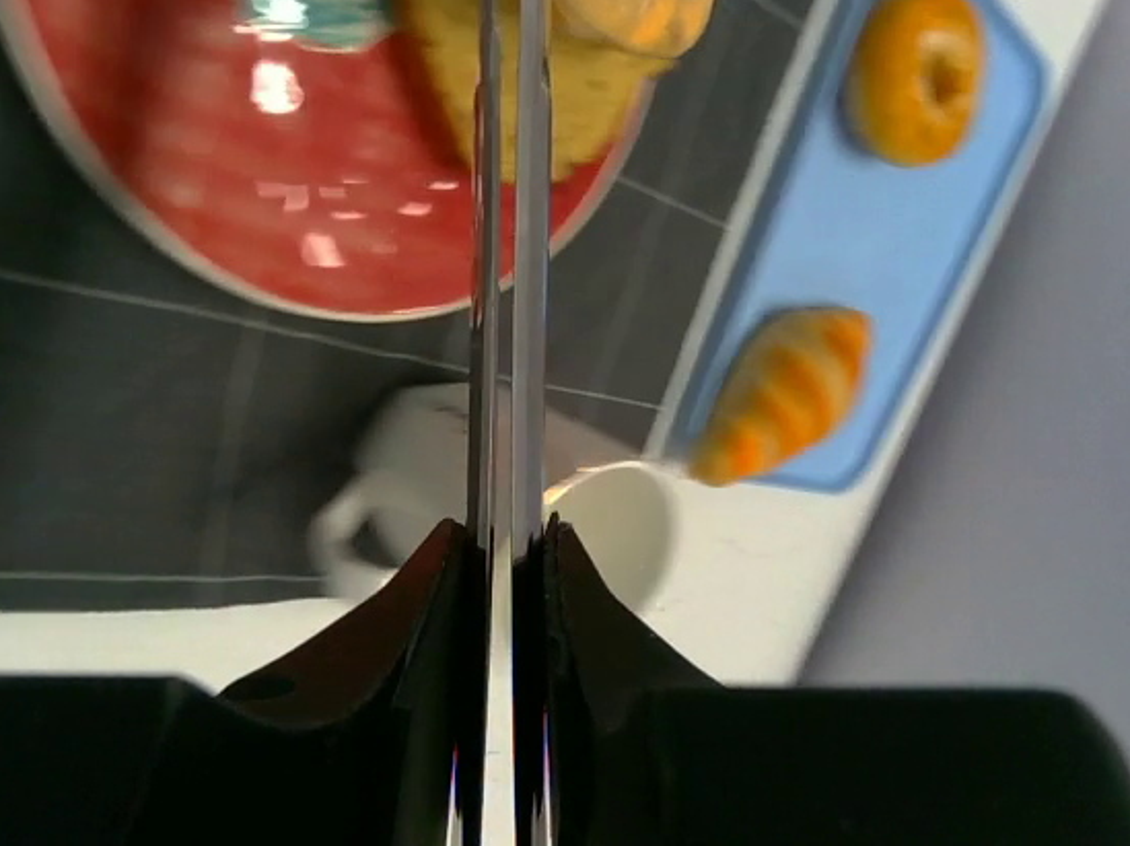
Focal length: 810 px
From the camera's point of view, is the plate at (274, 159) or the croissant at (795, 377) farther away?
the croissant

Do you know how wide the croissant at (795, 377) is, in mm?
68 millimetres

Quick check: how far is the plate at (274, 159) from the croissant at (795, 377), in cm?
28.5 centimetres

